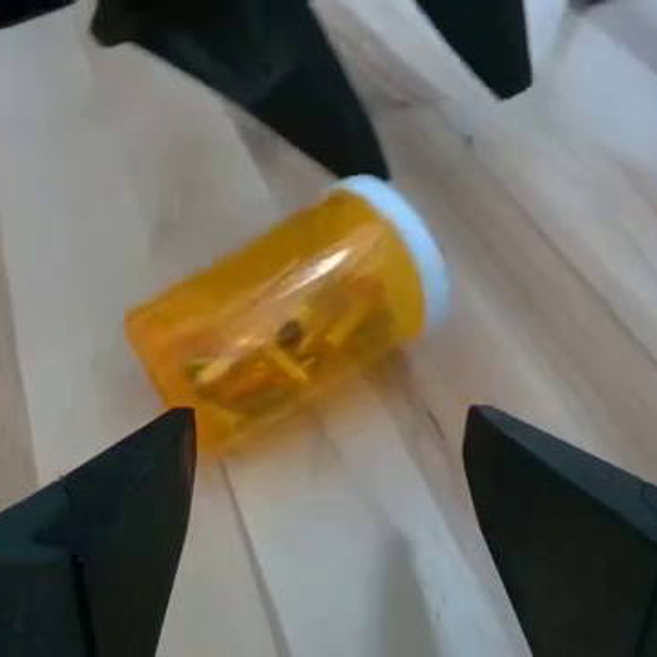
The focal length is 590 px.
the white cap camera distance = 141 mm.
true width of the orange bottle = 38 mm.
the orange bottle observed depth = 131 mm.
